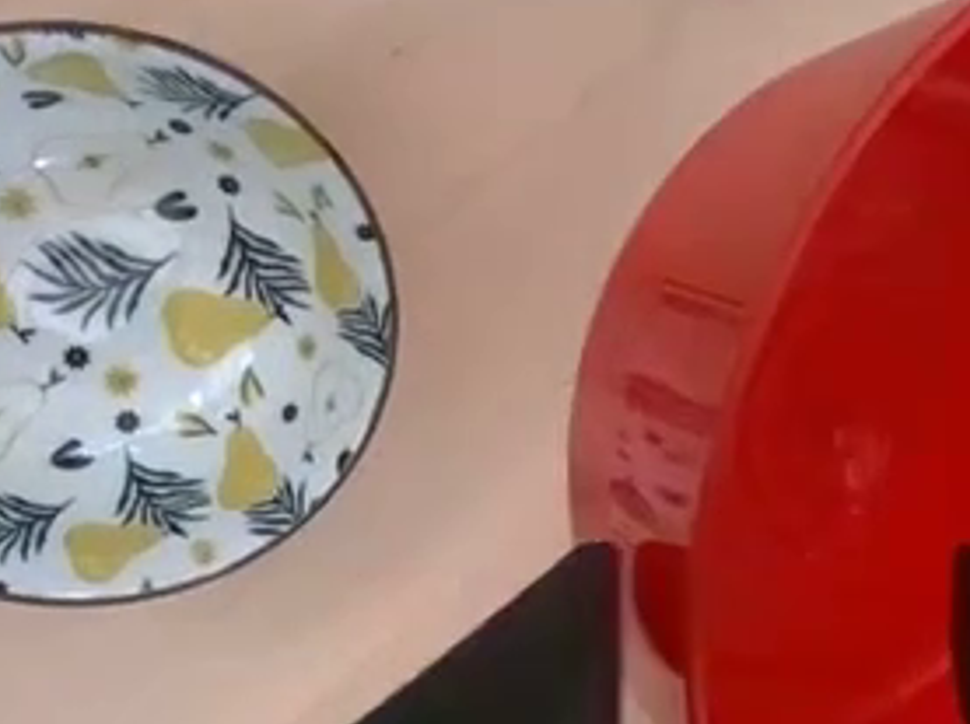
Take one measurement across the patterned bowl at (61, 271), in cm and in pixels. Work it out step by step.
Real size ≈ 11.8 cm
Edges: (59, 22), (59, 599)
Apparent size = 599 - 22 = 577 px
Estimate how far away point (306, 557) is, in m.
0.316
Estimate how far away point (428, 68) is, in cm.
29.3
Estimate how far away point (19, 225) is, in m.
0.254
